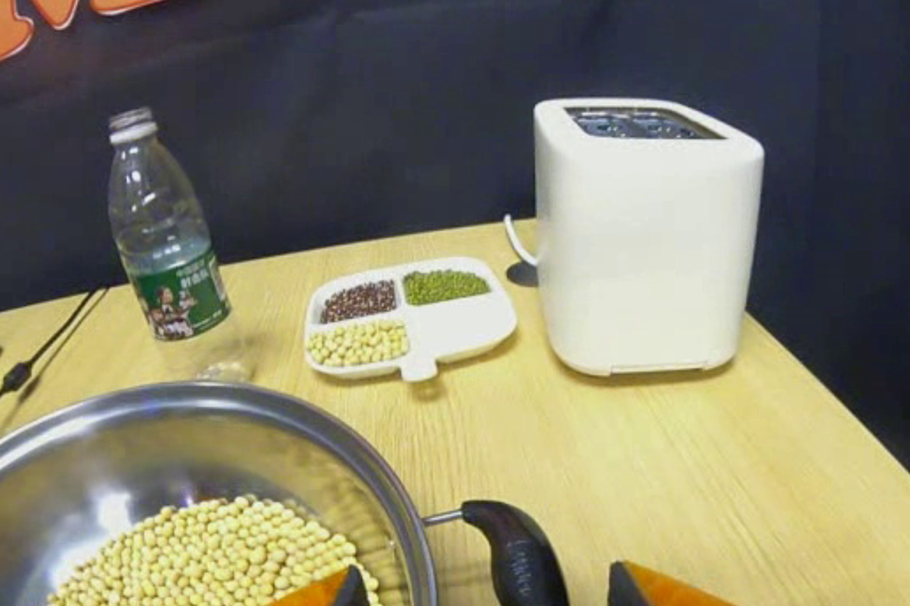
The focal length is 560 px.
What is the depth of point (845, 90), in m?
0.549
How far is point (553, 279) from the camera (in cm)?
34.5
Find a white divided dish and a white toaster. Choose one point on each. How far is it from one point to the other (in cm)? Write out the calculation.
White divided dish: at (409, 316), depth ≈ 41.0 cm
White toaster: at (645, 233), depth ≈ 28.0 cm
Offset across the image ≈ 14.4 cm
Depth offset = 41.0 - 28.0 = 13.0 cm
Total distance = sqrt(offset across the image^2 + depth offset^2) = sqrt(14.4^2 + 13.0^2) = 19.4 cm
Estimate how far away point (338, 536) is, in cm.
22.6
